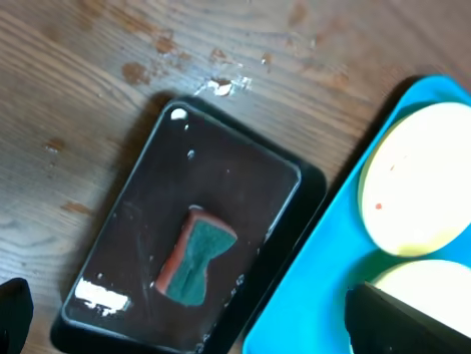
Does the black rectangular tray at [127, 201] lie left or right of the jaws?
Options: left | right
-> left
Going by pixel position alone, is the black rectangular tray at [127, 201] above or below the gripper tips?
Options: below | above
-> above
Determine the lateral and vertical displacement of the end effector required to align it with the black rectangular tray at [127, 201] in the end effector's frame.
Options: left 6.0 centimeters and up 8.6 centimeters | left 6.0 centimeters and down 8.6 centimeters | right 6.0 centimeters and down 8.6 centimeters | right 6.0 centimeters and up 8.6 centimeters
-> left 6.0 centimeters and down 8.6 centimeters
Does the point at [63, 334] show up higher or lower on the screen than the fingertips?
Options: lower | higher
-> lower
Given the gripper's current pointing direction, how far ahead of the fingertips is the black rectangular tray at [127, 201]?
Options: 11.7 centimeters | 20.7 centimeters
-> 20.7 centimeters
